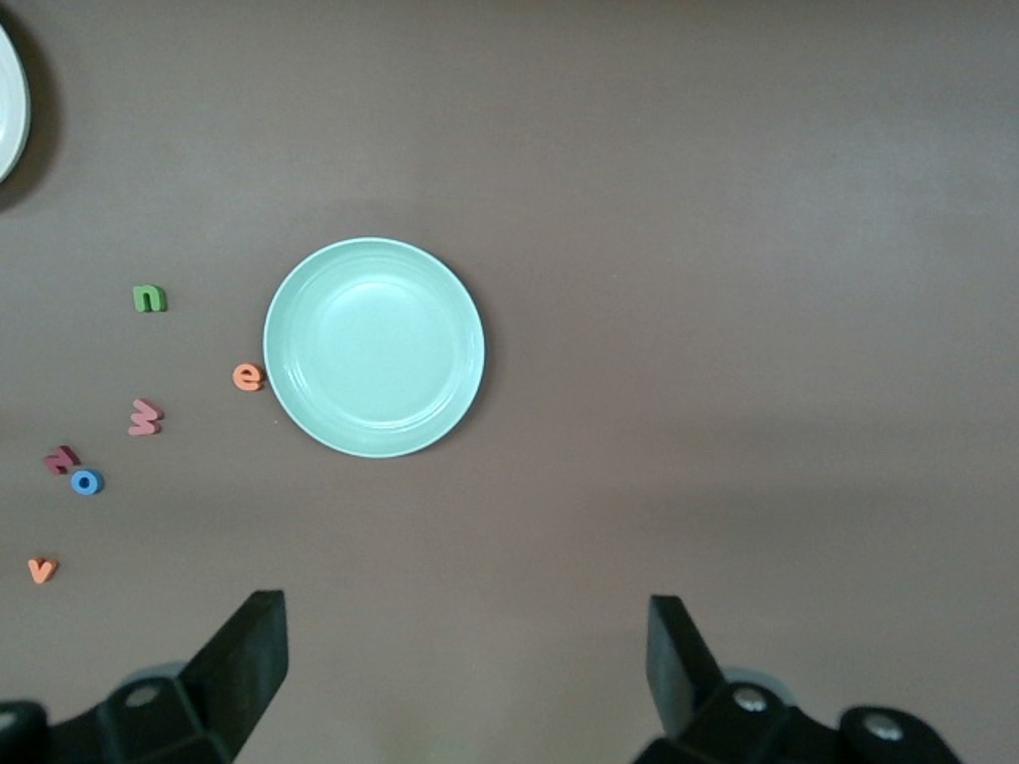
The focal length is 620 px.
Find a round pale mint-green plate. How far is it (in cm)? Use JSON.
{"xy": [373, 343], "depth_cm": 57.4}
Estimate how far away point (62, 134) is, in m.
0.55
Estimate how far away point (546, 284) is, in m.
0.57
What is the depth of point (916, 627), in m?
0.63
